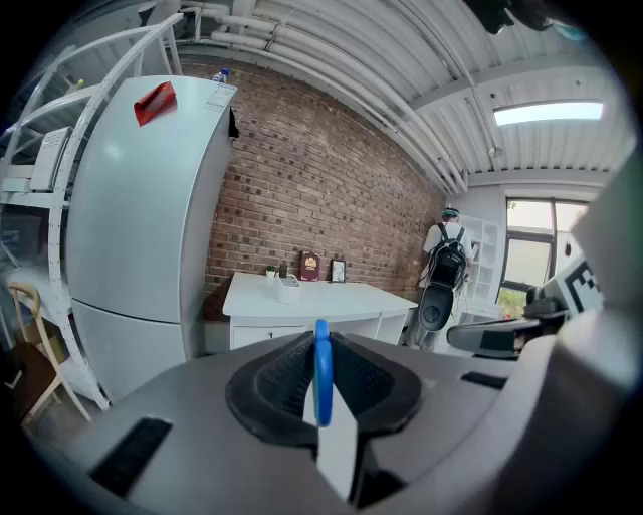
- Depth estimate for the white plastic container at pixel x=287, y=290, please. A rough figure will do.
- Approx. 65 cm.
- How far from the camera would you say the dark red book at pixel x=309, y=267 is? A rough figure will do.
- Approx. 118 cm.
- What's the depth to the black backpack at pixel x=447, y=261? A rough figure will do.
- Approx. 129 cm.
